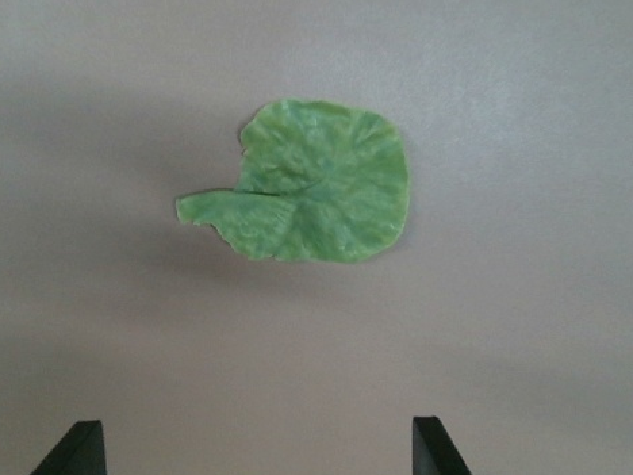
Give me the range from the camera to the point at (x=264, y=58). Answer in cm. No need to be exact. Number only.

32

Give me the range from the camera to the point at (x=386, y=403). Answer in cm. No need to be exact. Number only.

36

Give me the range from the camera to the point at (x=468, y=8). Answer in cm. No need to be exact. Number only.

31

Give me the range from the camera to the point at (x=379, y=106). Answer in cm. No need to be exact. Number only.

32

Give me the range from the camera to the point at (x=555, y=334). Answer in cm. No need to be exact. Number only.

35

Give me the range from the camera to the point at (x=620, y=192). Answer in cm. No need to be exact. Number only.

33

